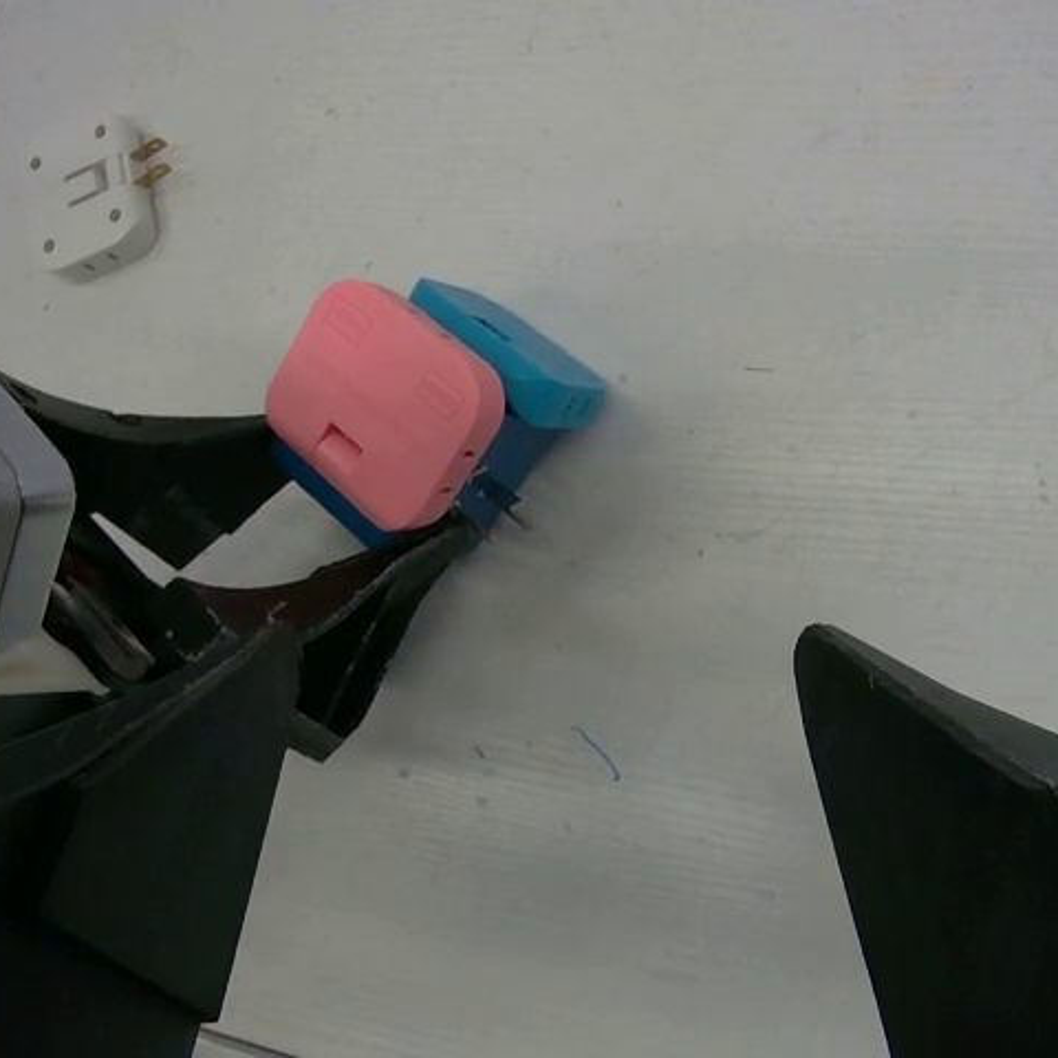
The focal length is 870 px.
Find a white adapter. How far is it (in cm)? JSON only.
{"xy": [98, 197], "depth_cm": 36.5}
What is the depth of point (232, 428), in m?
0.269
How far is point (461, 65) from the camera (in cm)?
33.8
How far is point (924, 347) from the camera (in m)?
0.283
